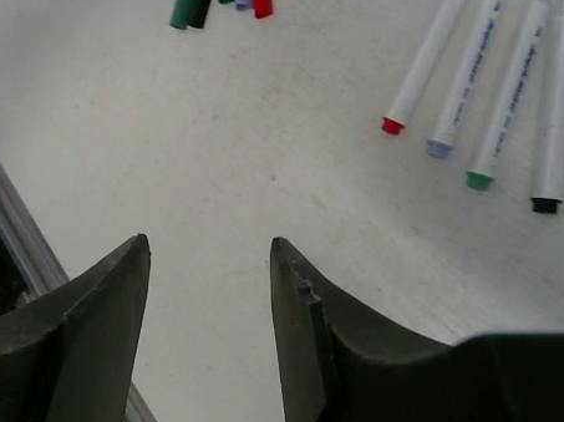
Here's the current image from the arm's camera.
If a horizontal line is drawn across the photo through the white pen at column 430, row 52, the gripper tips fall below it.
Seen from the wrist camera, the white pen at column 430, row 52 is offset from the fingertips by 11.2 cm right.
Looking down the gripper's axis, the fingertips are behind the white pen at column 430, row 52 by 14.0 cm.
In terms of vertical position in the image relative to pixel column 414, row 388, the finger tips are further up.
